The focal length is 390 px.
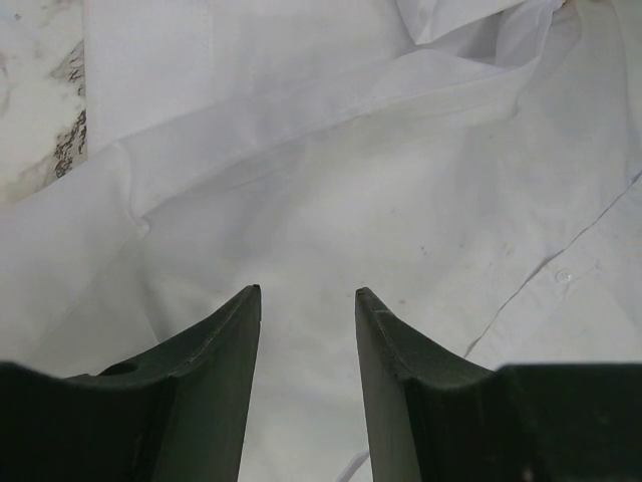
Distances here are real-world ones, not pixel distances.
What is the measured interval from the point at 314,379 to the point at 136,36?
202mm

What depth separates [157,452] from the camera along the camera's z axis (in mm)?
61

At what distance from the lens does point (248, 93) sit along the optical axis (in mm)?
201

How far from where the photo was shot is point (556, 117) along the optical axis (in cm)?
24.9

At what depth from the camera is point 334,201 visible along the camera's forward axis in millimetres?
222

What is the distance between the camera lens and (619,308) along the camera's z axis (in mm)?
284

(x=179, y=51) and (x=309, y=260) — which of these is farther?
(x=309, y=260)

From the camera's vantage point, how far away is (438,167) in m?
0.228

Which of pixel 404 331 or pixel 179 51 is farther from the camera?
pixel 179 51

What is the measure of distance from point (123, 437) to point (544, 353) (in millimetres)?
306

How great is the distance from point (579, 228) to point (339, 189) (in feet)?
0.596

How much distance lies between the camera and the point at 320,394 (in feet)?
0.777

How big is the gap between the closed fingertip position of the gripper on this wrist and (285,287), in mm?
71

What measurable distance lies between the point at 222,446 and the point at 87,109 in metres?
0.165

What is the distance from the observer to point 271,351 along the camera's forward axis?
8.65 inches

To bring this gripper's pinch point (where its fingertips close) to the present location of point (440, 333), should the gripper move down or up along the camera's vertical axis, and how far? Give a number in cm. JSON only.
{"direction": "down", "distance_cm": 4.0}

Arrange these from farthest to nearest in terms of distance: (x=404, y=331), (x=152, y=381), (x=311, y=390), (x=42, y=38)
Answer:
(x=311, y=390) > (x=42, y=38) > (x=404, y=331) > (x=152, y=381)

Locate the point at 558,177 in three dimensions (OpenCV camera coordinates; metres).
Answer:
(0.159, -0.046, 0.263)

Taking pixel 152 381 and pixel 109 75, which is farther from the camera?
pixel 109 75

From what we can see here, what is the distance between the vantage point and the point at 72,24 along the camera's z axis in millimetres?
173

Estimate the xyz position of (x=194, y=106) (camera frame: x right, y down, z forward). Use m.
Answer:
(-0.064, -0.069, 0.194)

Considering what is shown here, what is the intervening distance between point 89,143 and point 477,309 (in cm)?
24.9

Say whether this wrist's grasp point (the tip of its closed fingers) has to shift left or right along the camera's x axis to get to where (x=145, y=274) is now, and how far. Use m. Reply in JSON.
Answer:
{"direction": "left", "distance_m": 0.082}

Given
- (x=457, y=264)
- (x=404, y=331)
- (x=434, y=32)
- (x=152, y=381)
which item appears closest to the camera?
(x=152, y=381)

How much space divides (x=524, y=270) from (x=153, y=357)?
261mm

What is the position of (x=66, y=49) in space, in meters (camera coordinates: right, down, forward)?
(-0.115, -0.088, 0.174)

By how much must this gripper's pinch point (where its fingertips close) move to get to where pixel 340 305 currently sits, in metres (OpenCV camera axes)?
(0.016, 0.017, 0.084)
